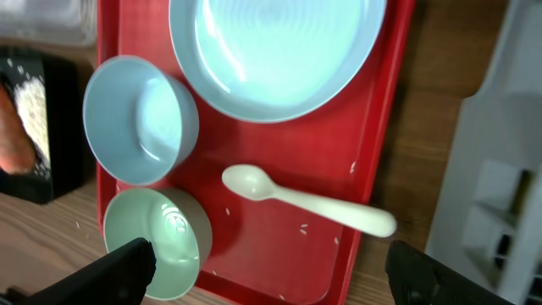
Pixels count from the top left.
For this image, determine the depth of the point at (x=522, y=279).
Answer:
about 0.125m
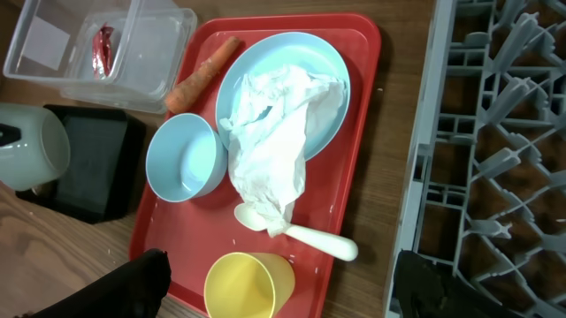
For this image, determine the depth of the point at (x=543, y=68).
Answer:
about 0.261m
